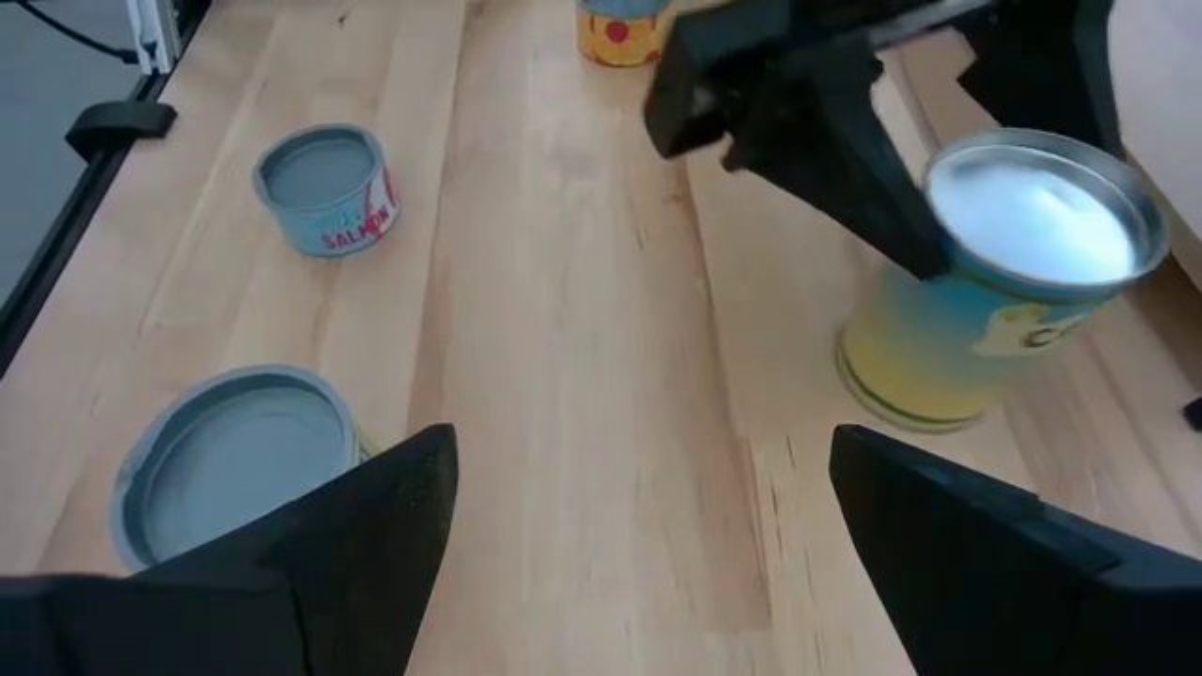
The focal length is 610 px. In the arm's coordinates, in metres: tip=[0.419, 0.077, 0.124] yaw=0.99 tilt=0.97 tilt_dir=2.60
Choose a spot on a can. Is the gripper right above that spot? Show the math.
Can: at (1041, 205)
Spot straight below the gripper: (644, 606)
Offset right in the image ~ 0.125 m
Offset up in the image ~ 0.095 m
Image right, in the arm's axes = (cos(yaw), sin(yaw)) = (cos(0.99), sin(0.99)) = (0.549, 0.836)
Image up, in the arm's axes = (-sin(yaw), cos(yaw)) = (-0.836, 0.549)
Move = offset right * image right + offset up * image up = 0.125 * (0.549, 0.836) + 0.095 * (-0.836, 0.549) = (-0.011, 0.157) m
Goal = tip + move = (0.419, 0.077) + (-0.011, 0.157) = (0.408, 0.234) m
Distance to move = sqrt((-0.011)**2 + 0.157**2) = 0.157 m
Lined up (within 0.02 m)? 0.157 >= 0.02, so no
